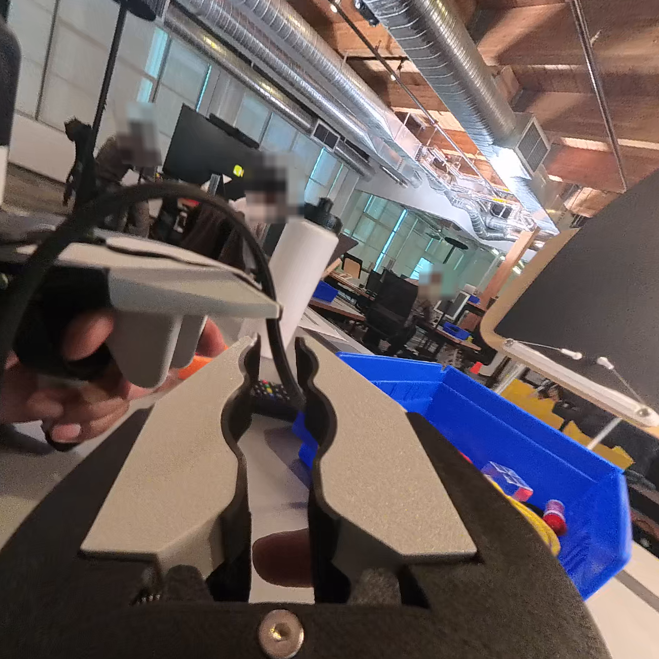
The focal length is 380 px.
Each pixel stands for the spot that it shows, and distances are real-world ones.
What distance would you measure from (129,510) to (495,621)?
0.062 metres

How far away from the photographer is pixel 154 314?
0.150m

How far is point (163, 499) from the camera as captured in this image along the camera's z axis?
0.065 meters

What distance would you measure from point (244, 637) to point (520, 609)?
4.1 centimetres

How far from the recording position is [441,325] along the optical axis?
4.793m

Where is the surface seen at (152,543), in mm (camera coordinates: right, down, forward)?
(-30, 37, 58)

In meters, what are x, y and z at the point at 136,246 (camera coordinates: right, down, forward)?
(-0.094, -0.039, 0.179)

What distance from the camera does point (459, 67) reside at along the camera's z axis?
345.9cm

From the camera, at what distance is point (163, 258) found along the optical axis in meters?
0.172

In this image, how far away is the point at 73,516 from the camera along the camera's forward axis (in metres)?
0.060

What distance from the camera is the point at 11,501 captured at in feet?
0.532

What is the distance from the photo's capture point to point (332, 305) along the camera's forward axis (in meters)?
2.833

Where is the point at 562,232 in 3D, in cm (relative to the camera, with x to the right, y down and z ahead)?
(38.0, -15.2, 71.8)

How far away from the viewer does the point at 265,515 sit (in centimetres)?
24.3
